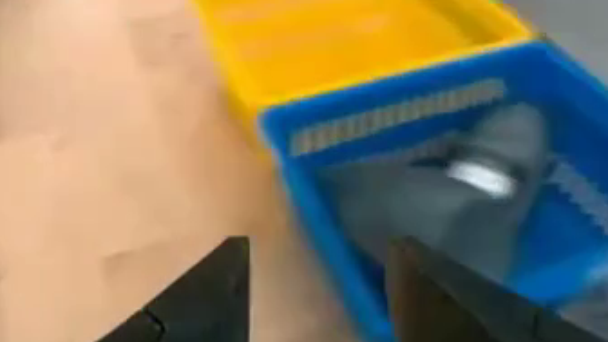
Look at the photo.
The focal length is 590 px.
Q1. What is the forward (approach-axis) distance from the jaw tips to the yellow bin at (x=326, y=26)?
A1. 27.5 cm

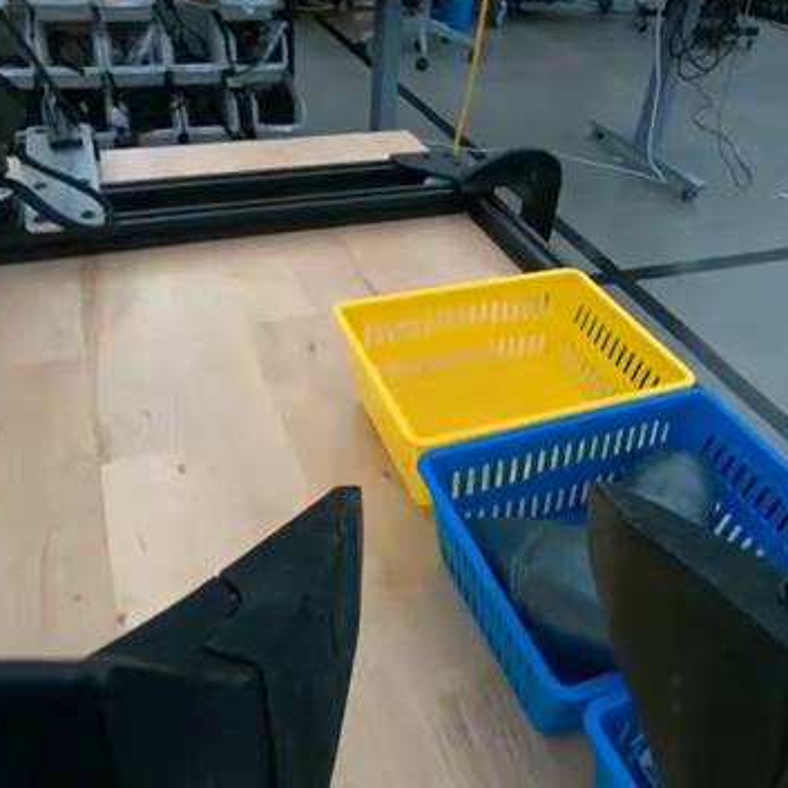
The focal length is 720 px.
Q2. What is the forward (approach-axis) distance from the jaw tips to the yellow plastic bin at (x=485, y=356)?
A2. 31.0 cm

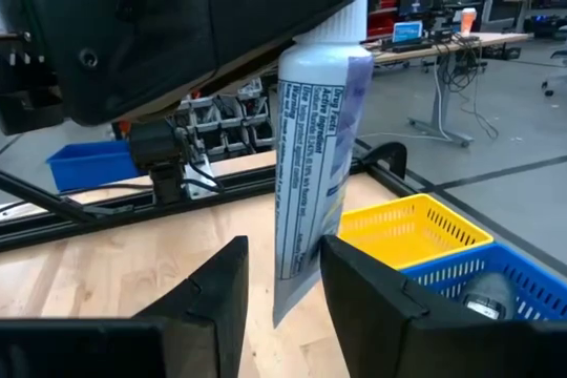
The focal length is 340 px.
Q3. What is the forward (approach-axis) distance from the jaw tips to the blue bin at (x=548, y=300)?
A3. 15.7 cm

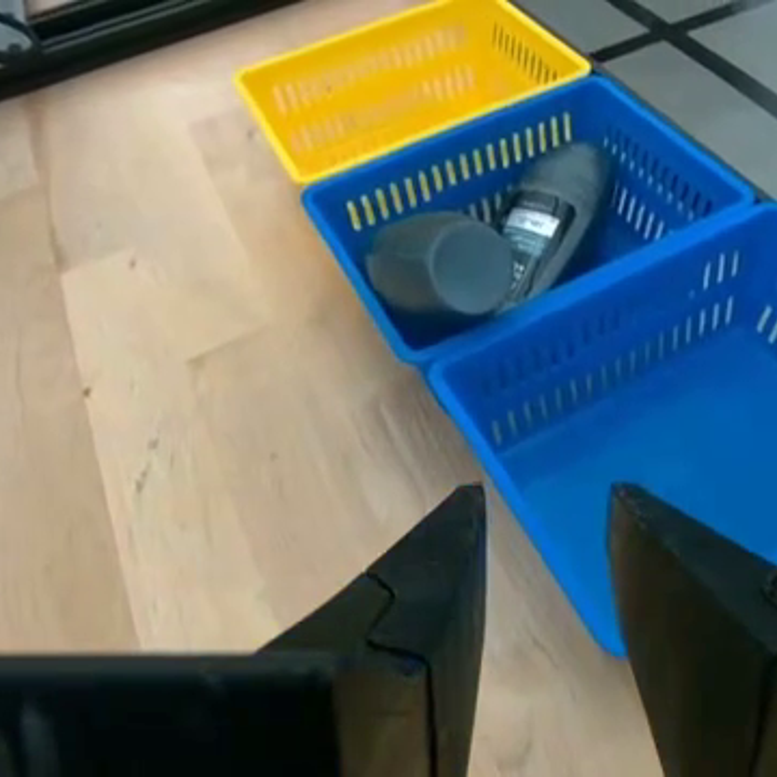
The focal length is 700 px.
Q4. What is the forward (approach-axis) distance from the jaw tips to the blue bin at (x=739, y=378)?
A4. 17.4 cm

